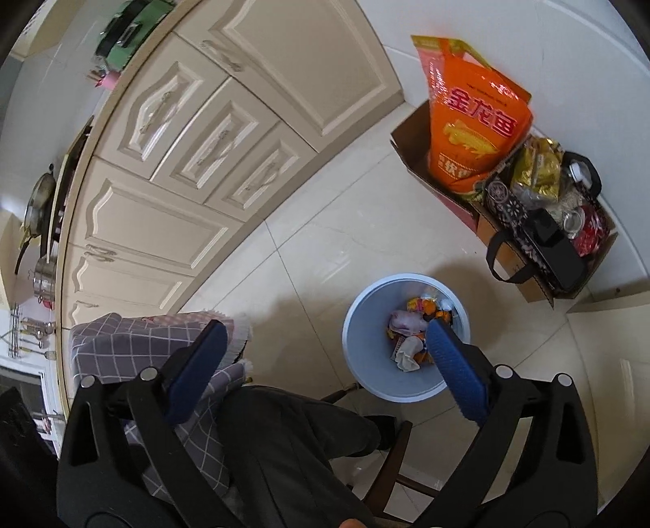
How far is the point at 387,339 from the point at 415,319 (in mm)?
95

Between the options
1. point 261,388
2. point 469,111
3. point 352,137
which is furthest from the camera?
point 352,137

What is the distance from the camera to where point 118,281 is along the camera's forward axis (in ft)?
2.72

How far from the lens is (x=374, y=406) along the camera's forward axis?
0.65 m

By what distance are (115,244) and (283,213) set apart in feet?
2.31

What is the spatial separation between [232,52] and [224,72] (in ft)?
0.20

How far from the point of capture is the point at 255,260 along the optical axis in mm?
1022

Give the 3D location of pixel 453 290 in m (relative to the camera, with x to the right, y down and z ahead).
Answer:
(0.351, 0.109, 0.632)

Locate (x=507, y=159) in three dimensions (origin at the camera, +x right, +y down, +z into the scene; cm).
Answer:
(34.3, -17.5, 36.4)

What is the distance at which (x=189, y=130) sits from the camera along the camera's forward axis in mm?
569

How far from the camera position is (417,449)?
53.7cm

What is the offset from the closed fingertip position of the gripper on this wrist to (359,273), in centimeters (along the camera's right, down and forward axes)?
(10.2, 3.1, 65.6)

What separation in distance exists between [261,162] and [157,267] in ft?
2.15

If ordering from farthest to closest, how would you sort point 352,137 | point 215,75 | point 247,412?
point 352,137
point 215,75
point 247,412

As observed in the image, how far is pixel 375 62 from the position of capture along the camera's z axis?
0.63 meters

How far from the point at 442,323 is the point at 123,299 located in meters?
1.37

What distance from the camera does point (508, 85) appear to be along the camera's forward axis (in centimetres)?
29.3

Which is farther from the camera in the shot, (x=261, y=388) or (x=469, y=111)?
(x=469, y=111)

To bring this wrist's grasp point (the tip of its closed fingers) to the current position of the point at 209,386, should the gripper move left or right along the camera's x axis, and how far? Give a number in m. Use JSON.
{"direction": "left", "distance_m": 0.155}

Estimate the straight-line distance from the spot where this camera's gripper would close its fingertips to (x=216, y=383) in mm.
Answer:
254

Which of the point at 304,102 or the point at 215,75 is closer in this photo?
the point at 215,75

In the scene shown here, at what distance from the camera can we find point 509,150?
1.279ft

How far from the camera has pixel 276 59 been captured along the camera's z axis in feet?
1.70

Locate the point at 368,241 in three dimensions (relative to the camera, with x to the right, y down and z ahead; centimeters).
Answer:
(13.2, -3.1, 79.7)

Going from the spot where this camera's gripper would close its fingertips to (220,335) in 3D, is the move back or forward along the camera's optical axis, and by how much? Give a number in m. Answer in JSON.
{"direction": "back", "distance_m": 0.026}

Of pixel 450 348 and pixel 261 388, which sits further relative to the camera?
pixel 261 388

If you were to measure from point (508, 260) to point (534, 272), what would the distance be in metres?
0.19
